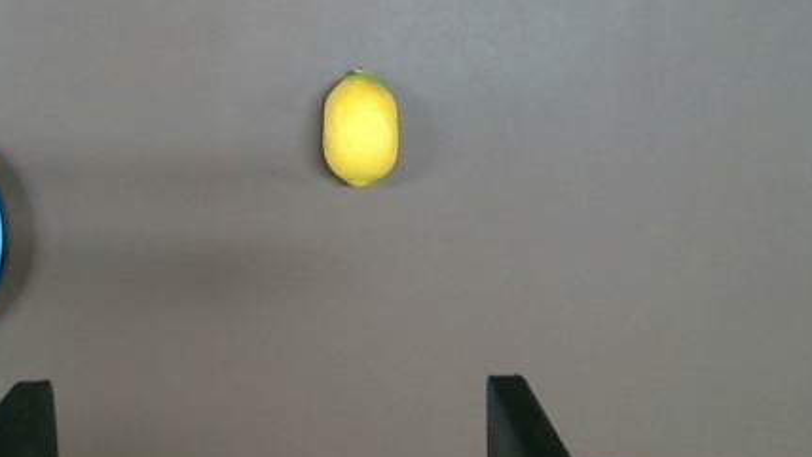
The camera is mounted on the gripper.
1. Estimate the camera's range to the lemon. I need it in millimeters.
555 mm
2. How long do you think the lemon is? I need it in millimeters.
92 mm
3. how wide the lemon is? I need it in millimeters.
57 mm
